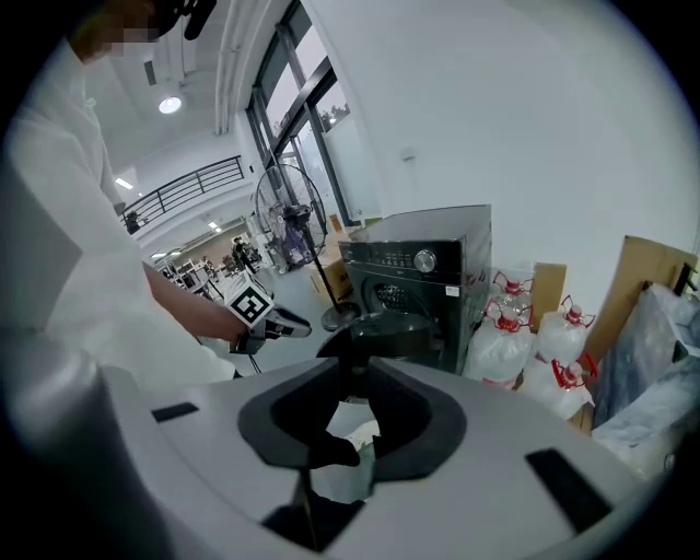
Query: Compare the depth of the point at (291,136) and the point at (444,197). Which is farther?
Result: the point at (291,136)
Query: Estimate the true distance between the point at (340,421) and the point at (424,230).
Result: about 103.4 cm
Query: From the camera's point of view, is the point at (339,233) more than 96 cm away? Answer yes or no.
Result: yes
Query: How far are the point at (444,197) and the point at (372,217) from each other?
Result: about 107.6 cm
